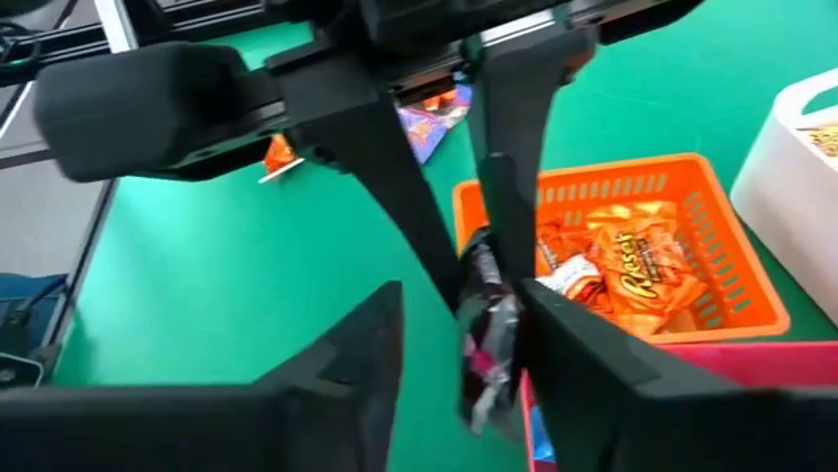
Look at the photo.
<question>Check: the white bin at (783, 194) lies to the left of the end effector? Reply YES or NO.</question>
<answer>NO</answer>
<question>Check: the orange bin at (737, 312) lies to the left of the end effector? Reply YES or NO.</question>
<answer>NO</answer>
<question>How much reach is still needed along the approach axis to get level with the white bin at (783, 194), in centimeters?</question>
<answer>approximately 14.4 centimeters</answer>
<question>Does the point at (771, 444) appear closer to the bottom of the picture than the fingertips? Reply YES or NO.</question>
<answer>YES</answer>
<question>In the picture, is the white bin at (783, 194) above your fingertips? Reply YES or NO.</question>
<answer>YES</answer>
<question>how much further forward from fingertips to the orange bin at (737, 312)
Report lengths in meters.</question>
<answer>approximately 0.100 meters</answer>
